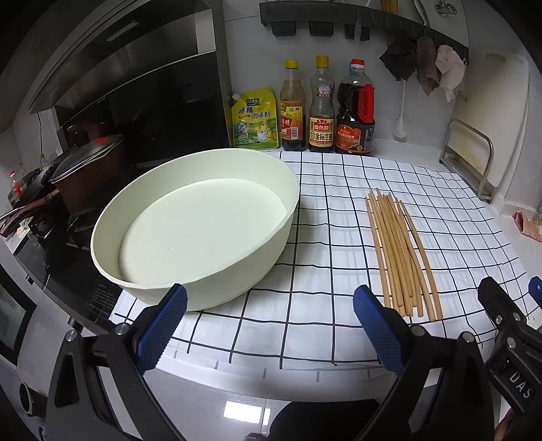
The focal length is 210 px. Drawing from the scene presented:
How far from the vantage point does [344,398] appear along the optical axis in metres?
0.127

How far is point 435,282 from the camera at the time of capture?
204 millimetres

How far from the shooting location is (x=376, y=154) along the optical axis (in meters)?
0.501

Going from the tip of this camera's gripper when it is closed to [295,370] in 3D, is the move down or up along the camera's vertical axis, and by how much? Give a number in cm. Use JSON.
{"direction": "down", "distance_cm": 9.0}

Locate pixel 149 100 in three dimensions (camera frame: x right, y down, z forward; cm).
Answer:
(-34.6, -36.5, 43.8)

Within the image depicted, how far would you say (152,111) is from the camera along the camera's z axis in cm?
46.1

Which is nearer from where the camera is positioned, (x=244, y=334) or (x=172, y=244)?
(x=244, y=334)

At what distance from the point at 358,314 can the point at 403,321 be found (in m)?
0.031

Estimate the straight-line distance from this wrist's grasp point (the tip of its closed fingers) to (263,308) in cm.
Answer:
9.2

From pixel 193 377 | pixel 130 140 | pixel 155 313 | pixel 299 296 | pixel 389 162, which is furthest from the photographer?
pixel 130 140

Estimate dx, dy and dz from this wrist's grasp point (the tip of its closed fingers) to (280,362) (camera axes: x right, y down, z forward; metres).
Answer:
(0.009, 0.084, 0.026)

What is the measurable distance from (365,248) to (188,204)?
0.280m

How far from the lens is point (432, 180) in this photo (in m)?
0.380

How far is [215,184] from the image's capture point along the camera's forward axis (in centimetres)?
36.5

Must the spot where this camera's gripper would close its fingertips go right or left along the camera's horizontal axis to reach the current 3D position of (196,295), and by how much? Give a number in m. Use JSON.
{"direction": "left", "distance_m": 0.062}

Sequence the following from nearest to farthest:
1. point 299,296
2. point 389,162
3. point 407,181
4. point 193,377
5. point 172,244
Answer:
1. point 193,377
2. point 299,296
3. point 172,244
4. point 407,181
5. point 389,162

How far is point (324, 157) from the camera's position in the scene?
1.432ft

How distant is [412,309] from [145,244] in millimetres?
359

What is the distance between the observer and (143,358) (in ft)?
0.187

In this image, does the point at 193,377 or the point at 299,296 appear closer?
the point at 193,377

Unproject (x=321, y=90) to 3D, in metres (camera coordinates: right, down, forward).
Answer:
(0.117, -0.317, 0.392)

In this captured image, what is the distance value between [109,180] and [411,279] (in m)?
0.505

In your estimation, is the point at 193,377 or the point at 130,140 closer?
the point at 193,377

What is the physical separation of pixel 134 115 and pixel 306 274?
653 mm

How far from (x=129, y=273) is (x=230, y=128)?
0.443 meters

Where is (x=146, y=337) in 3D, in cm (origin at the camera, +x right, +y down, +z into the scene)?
(-4.9, 4.3, 6.3)

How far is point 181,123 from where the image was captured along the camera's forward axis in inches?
19.19
